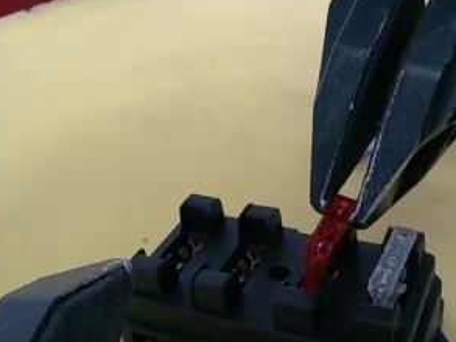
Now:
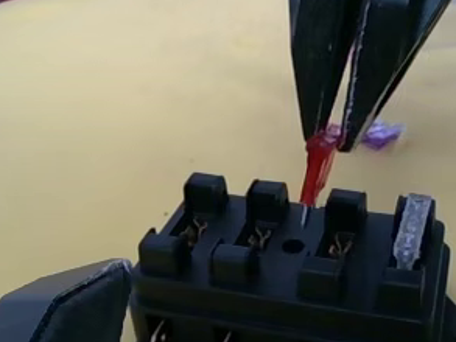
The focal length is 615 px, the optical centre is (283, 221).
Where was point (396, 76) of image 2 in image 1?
moved
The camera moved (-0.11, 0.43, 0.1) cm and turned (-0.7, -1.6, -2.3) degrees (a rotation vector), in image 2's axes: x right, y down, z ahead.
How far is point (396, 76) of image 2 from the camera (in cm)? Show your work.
Match in image 1: it moved, so can't triangulate
Depth ≈ 12.1 cm
